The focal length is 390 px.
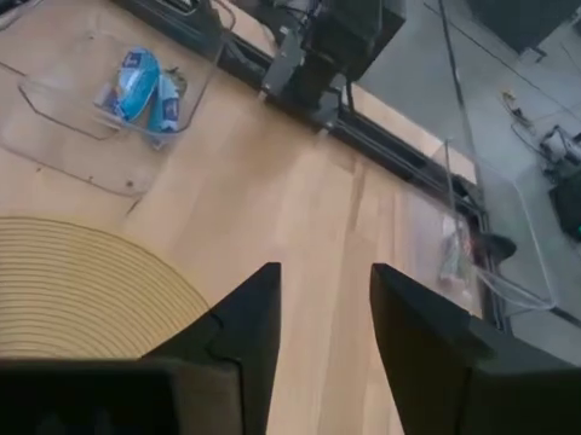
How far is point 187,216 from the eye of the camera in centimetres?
40.6

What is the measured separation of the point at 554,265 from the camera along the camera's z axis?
257.1cm

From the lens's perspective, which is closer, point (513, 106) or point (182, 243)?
point (182, 243)

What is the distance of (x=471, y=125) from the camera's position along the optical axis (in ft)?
10.18

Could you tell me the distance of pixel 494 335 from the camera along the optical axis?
6.6cm

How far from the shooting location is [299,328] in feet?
1.32

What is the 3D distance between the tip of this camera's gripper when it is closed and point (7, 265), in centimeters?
29.8

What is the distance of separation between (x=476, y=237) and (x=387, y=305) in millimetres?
612

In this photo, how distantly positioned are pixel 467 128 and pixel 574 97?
191.6 centimetres

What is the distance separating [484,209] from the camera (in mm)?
677

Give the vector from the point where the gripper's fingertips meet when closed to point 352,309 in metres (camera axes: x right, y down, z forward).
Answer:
(0.062, 0.088, 0.339)

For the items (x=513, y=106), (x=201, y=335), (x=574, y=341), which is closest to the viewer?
(x=201, y=335)

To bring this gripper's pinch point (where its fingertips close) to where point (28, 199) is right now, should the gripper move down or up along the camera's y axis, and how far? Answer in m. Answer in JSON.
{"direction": "up", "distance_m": 0.033}

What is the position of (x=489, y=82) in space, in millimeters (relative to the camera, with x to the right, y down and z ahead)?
(1959, -1328, 3842)

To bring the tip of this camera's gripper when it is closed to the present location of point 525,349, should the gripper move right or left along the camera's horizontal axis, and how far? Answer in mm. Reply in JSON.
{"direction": "right", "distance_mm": 27}

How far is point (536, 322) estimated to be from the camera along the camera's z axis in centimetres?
210.5

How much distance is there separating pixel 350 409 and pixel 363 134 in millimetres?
410

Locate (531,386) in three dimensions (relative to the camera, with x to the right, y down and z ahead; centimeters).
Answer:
(2.8, 1.9, 4.5)

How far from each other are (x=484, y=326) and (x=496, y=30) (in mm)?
5175

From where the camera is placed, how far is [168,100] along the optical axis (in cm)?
43.2

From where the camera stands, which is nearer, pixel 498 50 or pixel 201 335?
pixel 201 335

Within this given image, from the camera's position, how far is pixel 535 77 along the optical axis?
413.4cm

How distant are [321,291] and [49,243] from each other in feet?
0.89

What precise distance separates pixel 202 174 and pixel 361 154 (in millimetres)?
284

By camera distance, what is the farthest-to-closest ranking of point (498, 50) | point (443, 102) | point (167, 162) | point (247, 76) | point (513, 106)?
point (498, 50) → point (513, 106) → point (443, 102) → point (247, 76) → point (167, 162)

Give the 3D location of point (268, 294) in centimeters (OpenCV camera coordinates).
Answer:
(-0.5, 1.6, 8.2)

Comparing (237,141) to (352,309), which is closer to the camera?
(352,309)
